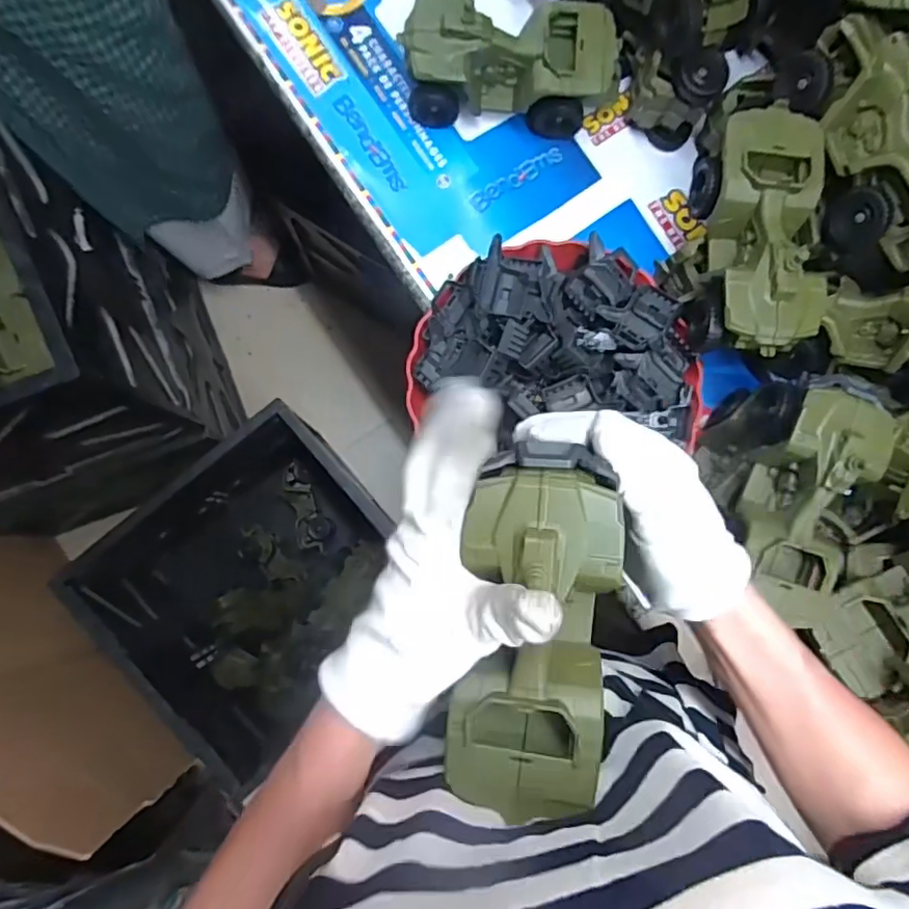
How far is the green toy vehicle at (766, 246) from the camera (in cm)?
46.2
